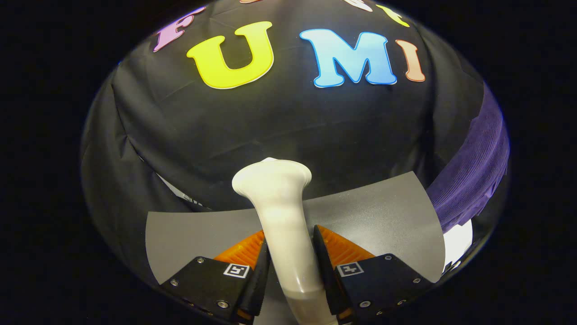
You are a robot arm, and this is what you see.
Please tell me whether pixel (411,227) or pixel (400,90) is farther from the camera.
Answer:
pixel (400,90)
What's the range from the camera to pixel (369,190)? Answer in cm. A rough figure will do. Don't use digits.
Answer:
eighteen centimetres
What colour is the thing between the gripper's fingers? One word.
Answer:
White
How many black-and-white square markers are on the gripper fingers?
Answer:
Two markers
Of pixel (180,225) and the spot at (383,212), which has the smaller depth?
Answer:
the spot at (383,212)
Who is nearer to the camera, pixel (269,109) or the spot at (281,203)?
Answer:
the spot at (281,203)
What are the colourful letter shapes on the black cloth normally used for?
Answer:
They're used for spelling out words, for learning or decoration.
